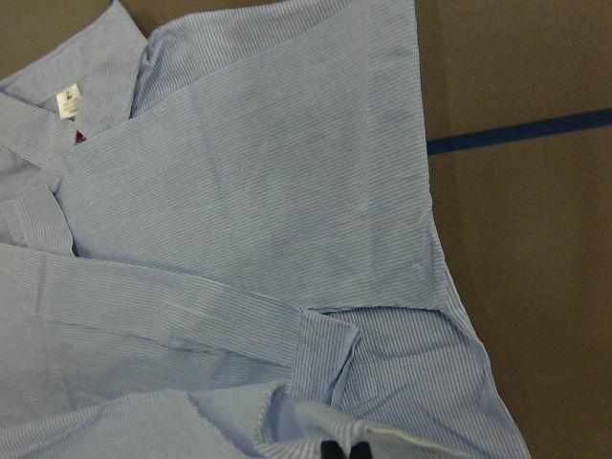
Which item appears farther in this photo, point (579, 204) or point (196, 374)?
point (196, 374)

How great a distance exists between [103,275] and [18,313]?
111 millimetres

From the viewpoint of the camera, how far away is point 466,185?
0.946 ft

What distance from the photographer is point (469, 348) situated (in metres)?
0.293

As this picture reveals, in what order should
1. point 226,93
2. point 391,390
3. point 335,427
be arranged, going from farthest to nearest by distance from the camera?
point 226,93 > point 391,390 > point 335,427

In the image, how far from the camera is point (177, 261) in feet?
1.175

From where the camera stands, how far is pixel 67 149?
15.34 inches

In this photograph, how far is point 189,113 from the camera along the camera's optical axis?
34.7 cm

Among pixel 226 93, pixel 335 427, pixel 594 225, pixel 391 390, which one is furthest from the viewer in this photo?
pixel 226 93

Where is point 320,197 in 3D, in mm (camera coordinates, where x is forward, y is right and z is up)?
(316, 10, 22)

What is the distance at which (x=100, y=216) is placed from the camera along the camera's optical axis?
380 millimetres

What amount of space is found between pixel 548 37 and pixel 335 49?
13.3 centimetres

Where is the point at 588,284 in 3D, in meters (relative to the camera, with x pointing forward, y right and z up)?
(0.271, 0.172, -0.035)

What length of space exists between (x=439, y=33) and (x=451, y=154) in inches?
3.08

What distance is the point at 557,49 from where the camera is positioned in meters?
0.266

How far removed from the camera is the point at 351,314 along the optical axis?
31.7 centimetres

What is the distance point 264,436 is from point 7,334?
345 mm

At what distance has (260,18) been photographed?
1.063 ft

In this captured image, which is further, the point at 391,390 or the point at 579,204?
the point at 391,390

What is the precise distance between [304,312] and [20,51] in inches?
13.79

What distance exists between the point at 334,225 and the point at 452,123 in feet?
0.339

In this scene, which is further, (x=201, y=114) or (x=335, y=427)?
(x=201, y=114)

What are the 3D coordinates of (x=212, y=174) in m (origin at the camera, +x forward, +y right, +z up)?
(0.342, -0.073, 0.041)
